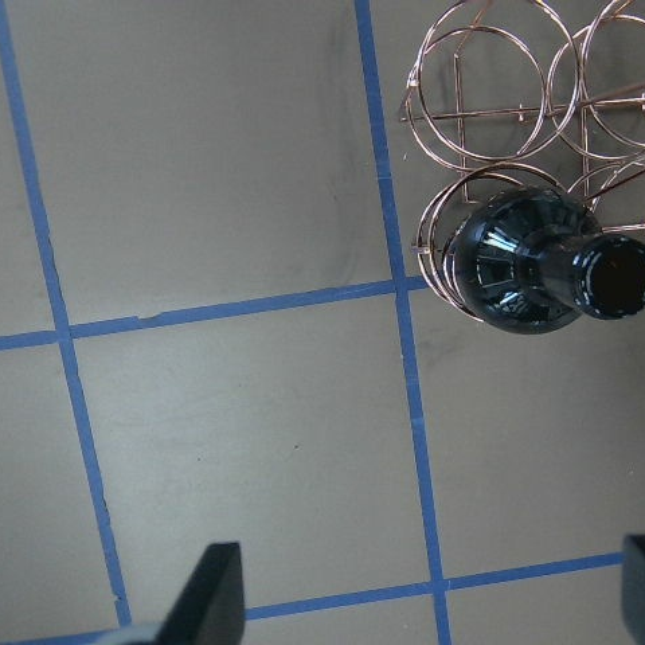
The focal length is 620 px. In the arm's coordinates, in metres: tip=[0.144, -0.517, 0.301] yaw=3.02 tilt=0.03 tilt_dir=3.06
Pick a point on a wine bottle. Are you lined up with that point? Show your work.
Wine bottle: pixel (535, 262)
Where the gripper would land: (387, 364)
Error right in the picture ≈ 0.054 m
Error up in the picture ≈ 0.074 m
Picture right, in the arm's axes = (cos(yaw), sin(yaw)) = (cos(3.02), sin(3.02)) = (-0.993, 0.121)
Picture up, in the arm's axes = (-sin(yaw), cos(yaw)) = (-0.121, -0.993)
Move = error right × picture right + error up × picture up = 0.054 × (-0.993, 0.121) + 0.074 × (-0.121, -0.993) = (-0.063, -0.067) m
Goal = tip + move = (0.144, -0.517) + (-0.063, -0.067) = (0.081, -0.584) m
Distance to move = √((-0.063)² + (-0.067)²) = 0.092 m
Lined up (within 0.02 m)? 0.092 ≥ 0.02, so no
